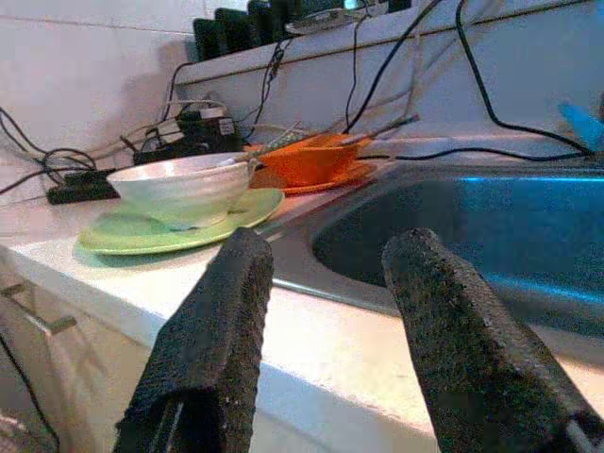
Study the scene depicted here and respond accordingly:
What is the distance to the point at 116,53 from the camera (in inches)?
35.69

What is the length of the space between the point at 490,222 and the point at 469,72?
226mm

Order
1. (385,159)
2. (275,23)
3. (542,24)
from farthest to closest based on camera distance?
(275,23) > (385,159) > (542,24)

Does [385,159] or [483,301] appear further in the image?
[385,159]

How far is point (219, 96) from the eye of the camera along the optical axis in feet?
3.060

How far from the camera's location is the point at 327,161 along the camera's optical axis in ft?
1.750

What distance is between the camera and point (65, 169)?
0.810 meters

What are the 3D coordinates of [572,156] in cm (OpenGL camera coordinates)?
(37.5, 9.3, -52.0)

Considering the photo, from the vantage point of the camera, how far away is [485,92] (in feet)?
1.770

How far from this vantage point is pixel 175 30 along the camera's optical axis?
101.1 cm

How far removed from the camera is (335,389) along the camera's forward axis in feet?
0.583

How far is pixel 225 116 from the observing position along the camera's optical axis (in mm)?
872

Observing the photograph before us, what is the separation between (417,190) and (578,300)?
251 mm

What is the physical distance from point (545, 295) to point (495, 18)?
0.385 m

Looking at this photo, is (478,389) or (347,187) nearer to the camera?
(478,389)

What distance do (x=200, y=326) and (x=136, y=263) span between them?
1.066ft

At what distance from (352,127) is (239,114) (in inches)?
12.66

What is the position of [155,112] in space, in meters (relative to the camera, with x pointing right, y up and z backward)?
(-0.378, 0.290, -0.990)

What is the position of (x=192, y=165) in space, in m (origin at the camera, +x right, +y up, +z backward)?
(-0.140, 0.076, -0.498)

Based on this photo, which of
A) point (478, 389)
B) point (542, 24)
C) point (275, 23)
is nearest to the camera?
point (478, 389)

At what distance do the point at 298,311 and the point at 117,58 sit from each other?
3.002 ft

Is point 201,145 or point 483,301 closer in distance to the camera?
point 483,301

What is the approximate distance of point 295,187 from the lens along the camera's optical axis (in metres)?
0.553
